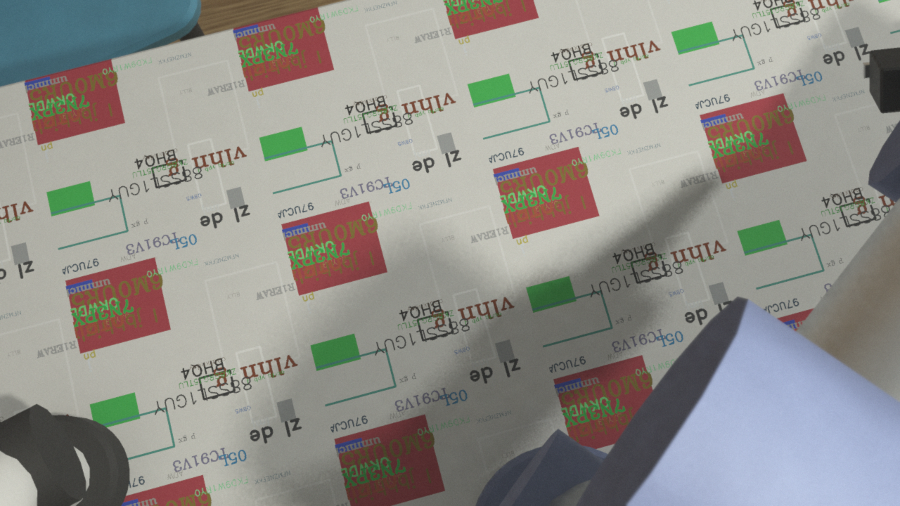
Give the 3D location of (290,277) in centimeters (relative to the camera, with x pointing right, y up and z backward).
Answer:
(-11.5, -1.8, -77.6)

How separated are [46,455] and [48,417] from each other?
0.136 feet

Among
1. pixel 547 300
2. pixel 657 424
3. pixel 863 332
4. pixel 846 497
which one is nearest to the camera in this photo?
pixel 846 497

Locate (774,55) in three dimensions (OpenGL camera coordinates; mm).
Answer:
(244, 148, -810)

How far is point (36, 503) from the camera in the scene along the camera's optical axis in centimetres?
61.2

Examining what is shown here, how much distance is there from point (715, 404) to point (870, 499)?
41mm

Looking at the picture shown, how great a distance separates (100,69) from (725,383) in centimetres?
66.3

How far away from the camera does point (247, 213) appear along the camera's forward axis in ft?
2.58

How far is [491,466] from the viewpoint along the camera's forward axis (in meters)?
0.75

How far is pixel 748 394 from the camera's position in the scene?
0.840ft

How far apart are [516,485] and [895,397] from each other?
373 millimetres

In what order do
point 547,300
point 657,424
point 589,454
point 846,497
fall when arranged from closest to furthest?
point 846,497 → point 657,424 → point 589,454 → point 547,300

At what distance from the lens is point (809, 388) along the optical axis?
0.26m

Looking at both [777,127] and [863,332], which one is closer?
[863,332]

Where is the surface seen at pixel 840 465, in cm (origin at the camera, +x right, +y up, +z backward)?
(9.1, -5.0, -25.2)

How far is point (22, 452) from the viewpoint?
60.9 centimetres

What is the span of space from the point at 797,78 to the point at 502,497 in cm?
38.2

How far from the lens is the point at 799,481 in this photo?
0.815ft

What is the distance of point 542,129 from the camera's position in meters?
0.80

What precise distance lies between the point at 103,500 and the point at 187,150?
0.26 meters

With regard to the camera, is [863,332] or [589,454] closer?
[863,332]

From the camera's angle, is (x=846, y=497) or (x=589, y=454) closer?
(x=846, y=497)

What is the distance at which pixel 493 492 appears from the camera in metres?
0.71
